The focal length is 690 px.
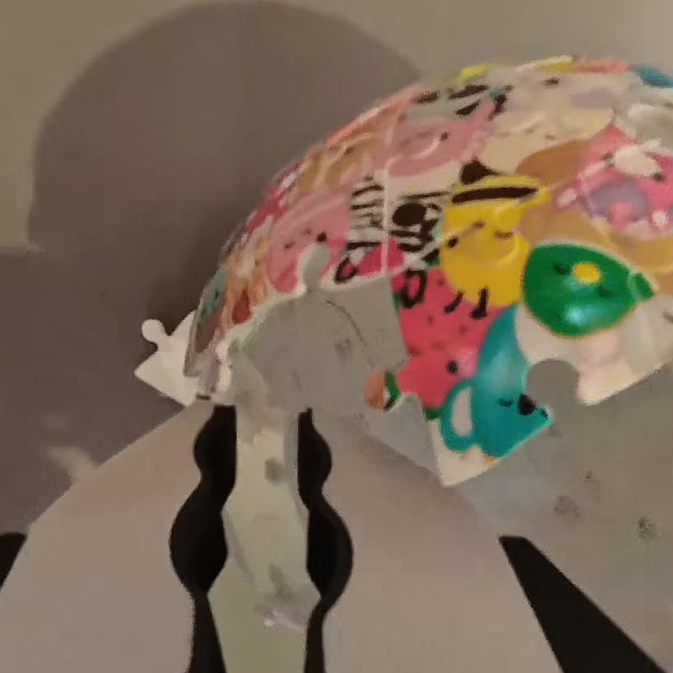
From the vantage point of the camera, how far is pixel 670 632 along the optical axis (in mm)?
92

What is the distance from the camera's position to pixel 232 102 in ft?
0.603

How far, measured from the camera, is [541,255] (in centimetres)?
8.9

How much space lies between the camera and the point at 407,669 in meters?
0.071

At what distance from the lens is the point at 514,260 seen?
9.0 cm

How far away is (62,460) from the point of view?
180 mm

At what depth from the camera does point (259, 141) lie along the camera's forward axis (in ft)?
0.618

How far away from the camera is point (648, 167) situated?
9.5cm
